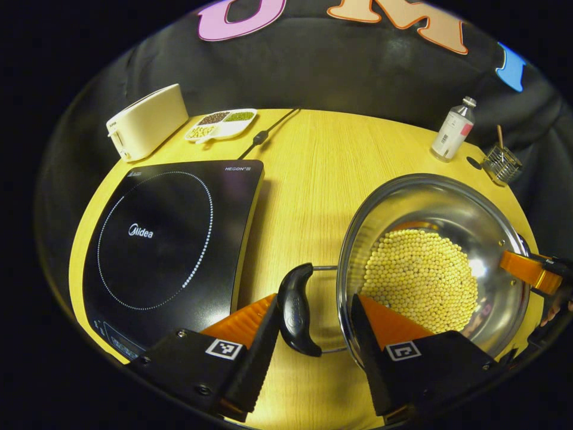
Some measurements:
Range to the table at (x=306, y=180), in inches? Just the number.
10.7
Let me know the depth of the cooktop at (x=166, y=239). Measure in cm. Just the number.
17.1
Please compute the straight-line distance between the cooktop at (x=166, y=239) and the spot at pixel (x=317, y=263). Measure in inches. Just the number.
6.5
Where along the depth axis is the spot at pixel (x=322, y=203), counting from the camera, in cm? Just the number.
24.5
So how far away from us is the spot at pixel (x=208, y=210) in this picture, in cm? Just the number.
19.0
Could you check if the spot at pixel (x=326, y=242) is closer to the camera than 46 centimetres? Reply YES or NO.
YES
